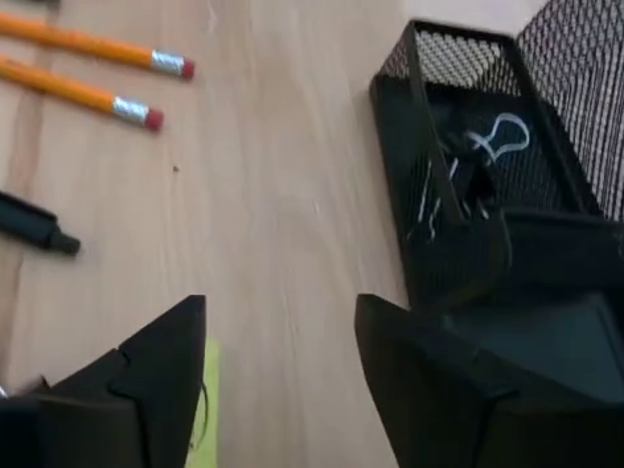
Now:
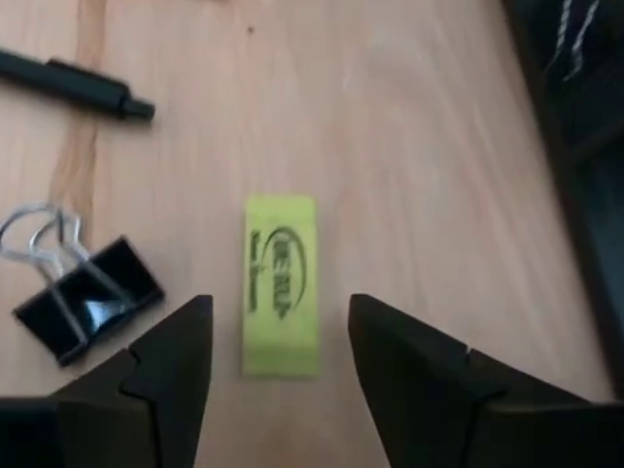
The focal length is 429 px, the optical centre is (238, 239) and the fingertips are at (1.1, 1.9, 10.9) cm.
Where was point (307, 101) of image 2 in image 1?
[220, 243]
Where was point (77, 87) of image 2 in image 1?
[6, 219]
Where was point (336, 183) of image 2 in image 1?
[238, 325]
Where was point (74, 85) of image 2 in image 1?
[4, 216]
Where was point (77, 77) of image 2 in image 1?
[7, 207]
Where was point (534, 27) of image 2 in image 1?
[404, 196]
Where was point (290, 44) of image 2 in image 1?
[209, 187]
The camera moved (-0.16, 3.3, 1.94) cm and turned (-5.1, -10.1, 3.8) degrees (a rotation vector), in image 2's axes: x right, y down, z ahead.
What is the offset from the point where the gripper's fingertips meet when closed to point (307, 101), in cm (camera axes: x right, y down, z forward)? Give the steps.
Same point in image 1: (220, 243)
Lens distortion: small
Without the rotation = (220, 243) rotated by (5.1, 10.1, -3.8) degrees = (295, 203)
Disparity in y = 203 - 101 = 102 px
Pixels from centre = 203 - 239 = -36 px
Depth = (focal length * move down - pixels from centre * move ahead) / disparity = (429 * 3.3 - (-36) * 1.94) / 102 = (1415.7 - (-69.84)) / 102 = 1485.54 / 102 = 14.6 cm
Right of the camera = (x - centre x) * depth / focal length = (307 - 238) * 14.6 / 429 = 2.3 cm
Down from the camera = (y - centre y) * depth / focal length = (101 - 239) * 14.6 / 429 = -4.7 cm
From the fingertips = (right, down, depth) - fingertips = (2.3, -4.7, 14.6) - (1.1, 1.9, 10.9) = (1.2, -6.6, 3.7) cm
Would closing now pinch that exact spot? no
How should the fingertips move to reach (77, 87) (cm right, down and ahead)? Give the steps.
Same point in image 1: (6, 219)
Lens distortion: small
Without the rotation = (6, 219) rotated by (5.1, 10.1, -3.8) degrees = (93, 195)
Disparity in y = 195 - 87 = 108 px
Pixels from centre = 195 - 239 = -44 px
Depth = (focal length * move down - pixels from centre * move ahead) / disparity = (429 * 3.3 - (-44) * 1.94) / 108 = (1415.7 - (-85.36)) / 108 = 1501.06 / 108 = 13.9 cm
Right of the camera = (x - centre x) * depth / focal length = (77 - 238) * 13.9 / 429 = -5.2 cm
Down from the camera = (y - centre y) * depth / focal length = (87 - 239) * 13.9 / 429 = -4.9 cm
From the fingertips = (right, down, depth) - fingertips = (-5.2, -4.9, 13.9) - (1.1, 1.9, 10.9) = (-6.3, -6.8, 3.0) cm
Would closing now pinch that exact spot? no
